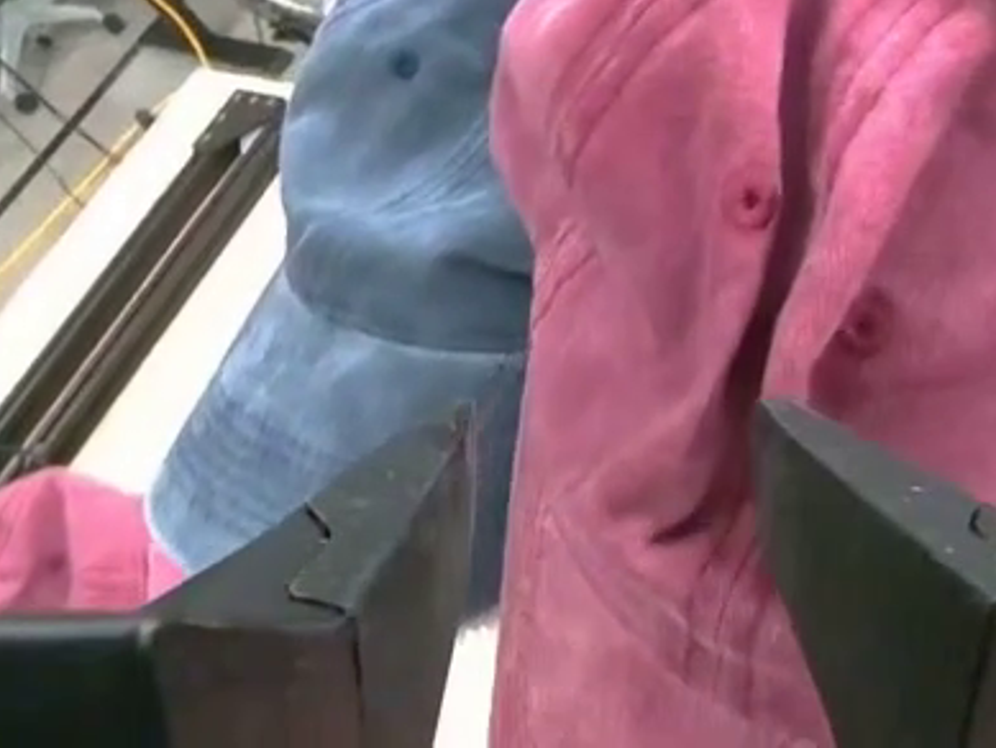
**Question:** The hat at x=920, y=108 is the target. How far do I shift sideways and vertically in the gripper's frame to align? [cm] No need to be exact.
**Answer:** Go 4 centimetres to the right and 4 centimetres up.

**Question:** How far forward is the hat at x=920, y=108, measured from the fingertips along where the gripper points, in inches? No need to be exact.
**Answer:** 1 inch or so.

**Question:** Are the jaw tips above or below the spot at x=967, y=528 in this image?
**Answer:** In the image, the jaw tips are above the spot at x=967, y=528.

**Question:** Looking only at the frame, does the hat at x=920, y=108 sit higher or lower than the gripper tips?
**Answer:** The hat at x=920, y=108 is higher in the frame.

